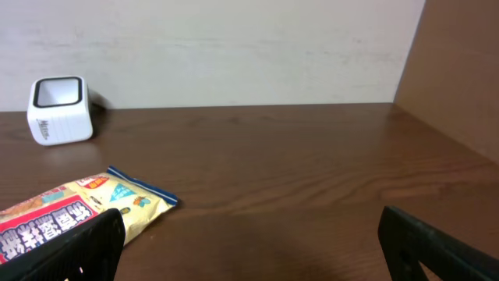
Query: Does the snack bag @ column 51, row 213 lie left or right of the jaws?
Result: left
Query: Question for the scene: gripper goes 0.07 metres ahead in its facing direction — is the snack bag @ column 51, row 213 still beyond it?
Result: yes
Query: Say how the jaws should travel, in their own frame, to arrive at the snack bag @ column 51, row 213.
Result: 0.198 metres to the left, then 0.101 metres down, then 0.125 metres forward
